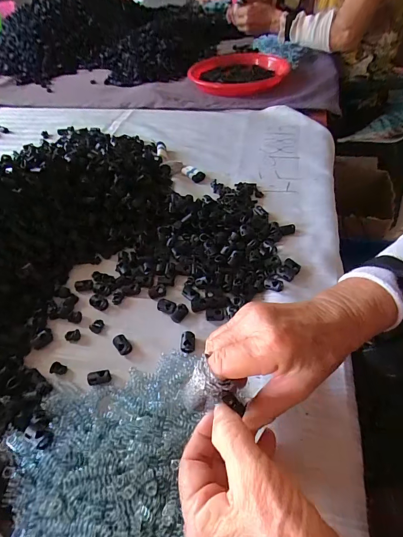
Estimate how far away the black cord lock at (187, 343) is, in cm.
32.1
